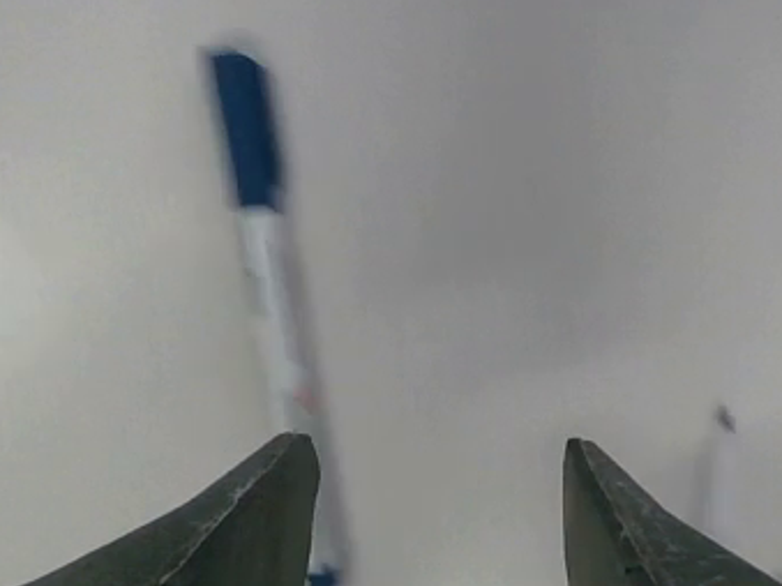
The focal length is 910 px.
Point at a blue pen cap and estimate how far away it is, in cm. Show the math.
Location: (243, 98)
Opposite edges: (235, 52), (264, 206)
Size in pixels = √((264 - 235)² + (206 - 52)²) = 157 px
Real size ≈ 4.1 cm
Depth = focal length × real size / size in pixels = 910 × 4.1 / 157 = 23.8 cm
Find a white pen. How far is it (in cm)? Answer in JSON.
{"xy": [254, 162], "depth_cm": 23.6}
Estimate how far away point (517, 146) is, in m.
0.24
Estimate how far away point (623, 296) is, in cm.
24.5
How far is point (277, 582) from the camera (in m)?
0.12
